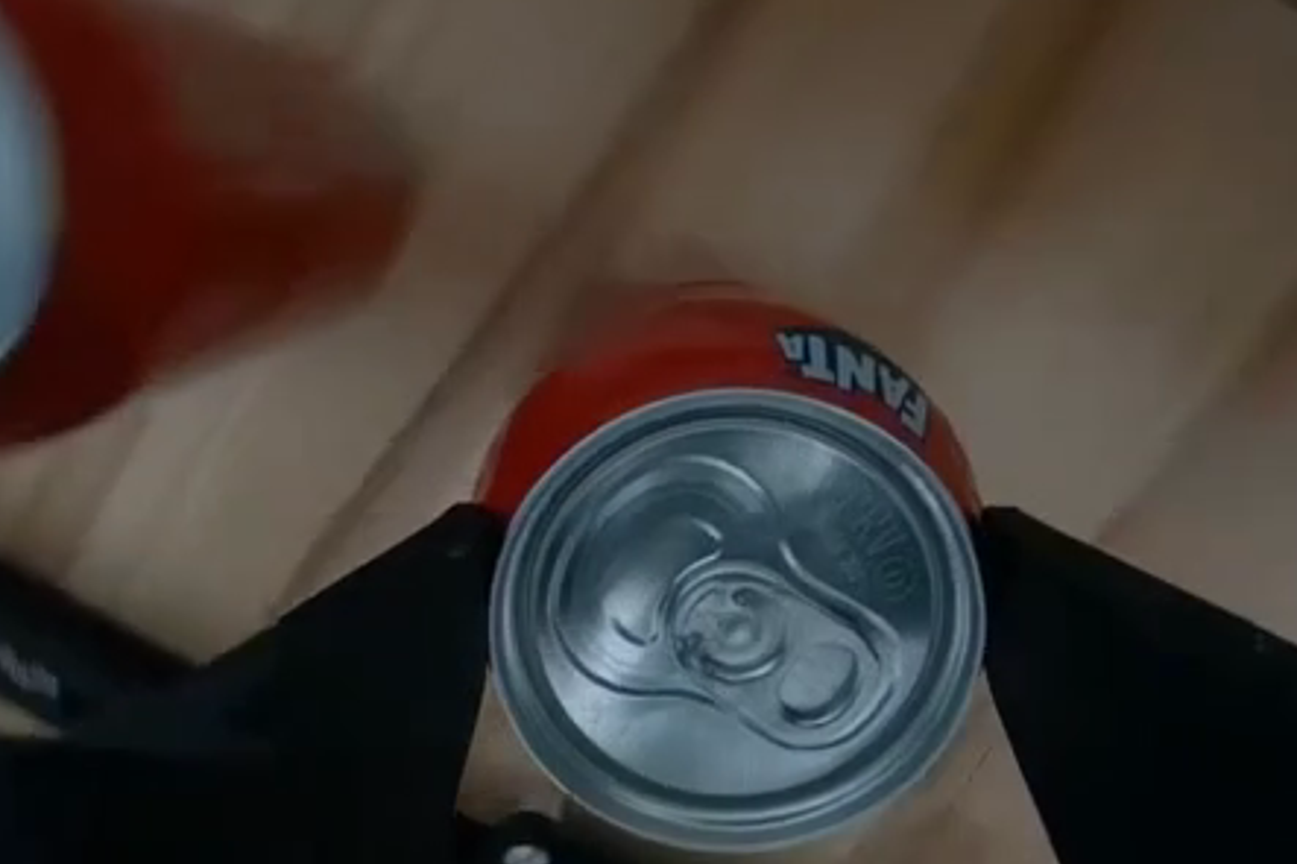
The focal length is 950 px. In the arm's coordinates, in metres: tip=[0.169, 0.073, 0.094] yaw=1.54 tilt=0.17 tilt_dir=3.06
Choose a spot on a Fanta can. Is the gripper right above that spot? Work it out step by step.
Fanta can: pixel (739, 622)
Where the gripper would land: (738, 557)
Error right in the image ~ 0.000 m
Error up in the image ~ -0.004 m
Image right, in the arm's axes = (cos(yaw), sin(yaw)) = (cos(1.54), sin(1.54)) = (0.031, 1.000)
Image up, in the arm's axes = (-sin(yaw), cos(yaw)) = (-1.000, 0.031)
Move = error right * image right + error up * image up = 0.000 * (0.031, 1.000) + (-0.004) * (-1.000, 0.031) = (0.004, 0.000) m
New position = tip + move = (0.169, 0.073) + (0.004, 0.000) = (0.173, 0.073) m
Length of the move = sqrt(0.004**2 + 0.000**2) = 0.004 m
Lined up (within 0.02 m)? 0.004 < 0.02, so yes
